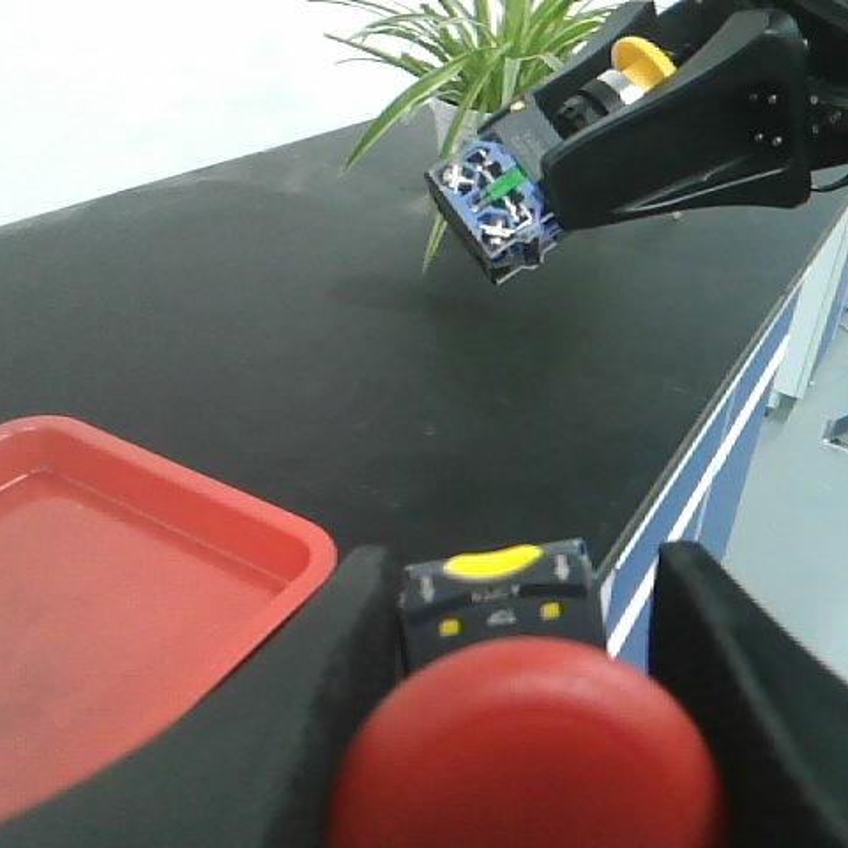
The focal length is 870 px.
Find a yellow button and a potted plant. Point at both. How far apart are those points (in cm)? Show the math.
Yellow button: pixel (497, 564), depth ≈ 12.6 cm
Potted plant: pixel (472, 53), depth ≈ 94.7 cm
Gap in the image plane ≈ 39.3 cm
Depth gap = 94.7 - 12.6 = 82.1 cm
Distance = sqrt(gap in the image plane^2 + depth gap^2) = sqrt(39.3^2 + 82.1^2) = 91.0 cm
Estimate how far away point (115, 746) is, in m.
0.41
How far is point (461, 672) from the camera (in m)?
0.09
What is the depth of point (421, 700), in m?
0.09
